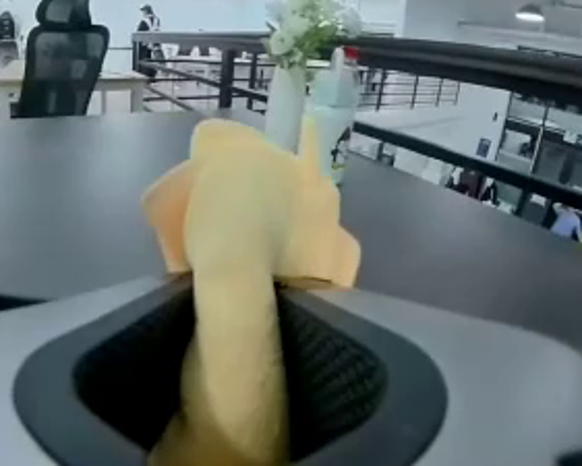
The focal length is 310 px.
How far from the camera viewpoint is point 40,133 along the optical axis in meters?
0.507

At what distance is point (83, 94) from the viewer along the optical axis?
95.0 cm

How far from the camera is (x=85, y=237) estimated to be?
30.5cm

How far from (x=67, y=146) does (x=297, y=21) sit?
0.487m

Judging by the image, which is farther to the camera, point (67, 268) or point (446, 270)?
point (446, 270)

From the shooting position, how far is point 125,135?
59.0 centimetres

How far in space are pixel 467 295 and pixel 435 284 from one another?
36 mm

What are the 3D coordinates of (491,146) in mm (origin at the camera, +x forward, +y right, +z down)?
(6337, 4470, -1593)

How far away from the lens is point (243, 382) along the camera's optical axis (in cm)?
10.4

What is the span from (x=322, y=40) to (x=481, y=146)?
7350mm

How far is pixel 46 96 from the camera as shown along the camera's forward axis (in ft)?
3.149

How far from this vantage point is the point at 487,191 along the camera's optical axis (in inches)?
266.54

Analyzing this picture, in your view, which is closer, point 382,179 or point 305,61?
point 305,61

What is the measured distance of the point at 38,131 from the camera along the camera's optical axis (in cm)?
51.6

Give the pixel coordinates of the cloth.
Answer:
(239, 218)

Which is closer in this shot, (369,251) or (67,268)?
(67,268)

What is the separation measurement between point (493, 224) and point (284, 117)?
0.404 m

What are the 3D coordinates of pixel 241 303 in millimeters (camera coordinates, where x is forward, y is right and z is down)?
(105, -16, 23)
